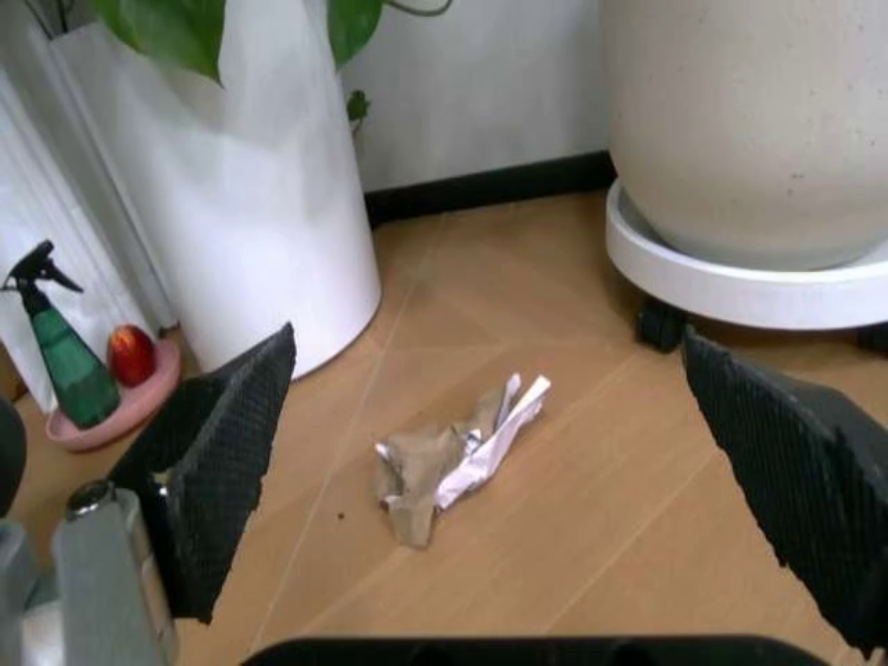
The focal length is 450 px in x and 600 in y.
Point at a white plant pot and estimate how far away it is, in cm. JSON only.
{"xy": [236, 176], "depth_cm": 59.1}
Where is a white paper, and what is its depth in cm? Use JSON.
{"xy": [479, 465], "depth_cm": 47.6}
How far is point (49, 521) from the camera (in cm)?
62.0
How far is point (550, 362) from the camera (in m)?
0.62
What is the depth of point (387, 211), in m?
1.13
